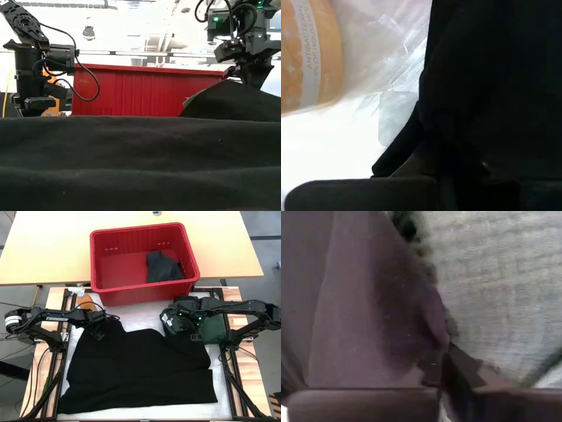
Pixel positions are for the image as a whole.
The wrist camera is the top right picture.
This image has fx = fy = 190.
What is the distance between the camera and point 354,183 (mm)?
36 mm
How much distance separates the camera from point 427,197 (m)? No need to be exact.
0.04 m
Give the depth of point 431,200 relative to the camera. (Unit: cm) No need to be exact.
4 cm
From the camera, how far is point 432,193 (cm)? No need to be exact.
4 cm
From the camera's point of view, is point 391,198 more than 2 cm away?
yes
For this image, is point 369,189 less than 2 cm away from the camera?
no
